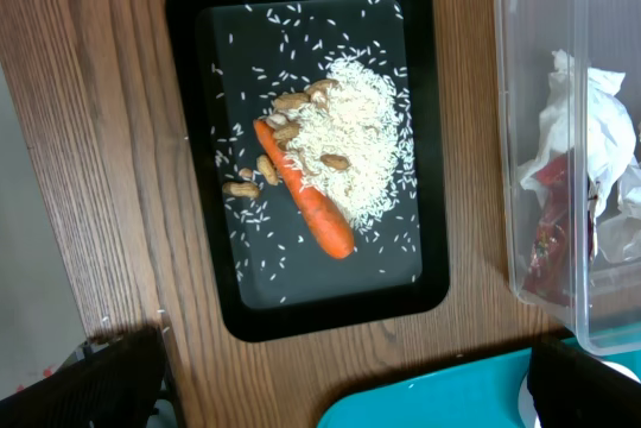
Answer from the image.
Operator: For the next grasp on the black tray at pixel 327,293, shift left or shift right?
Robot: left
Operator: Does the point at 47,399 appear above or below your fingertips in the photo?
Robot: below
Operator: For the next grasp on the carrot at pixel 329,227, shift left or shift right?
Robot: left
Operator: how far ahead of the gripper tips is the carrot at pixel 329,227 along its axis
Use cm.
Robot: 20.4
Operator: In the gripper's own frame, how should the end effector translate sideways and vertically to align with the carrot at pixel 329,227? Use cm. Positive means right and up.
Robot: -1.5, -7.4
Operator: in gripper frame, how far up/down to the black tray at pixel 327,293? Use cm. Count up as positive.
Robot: -14.2
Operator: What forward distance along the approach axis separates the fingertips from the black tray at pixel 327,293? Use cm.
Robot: 20.9
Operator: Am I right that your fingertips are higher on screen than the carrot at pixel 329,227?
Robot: no
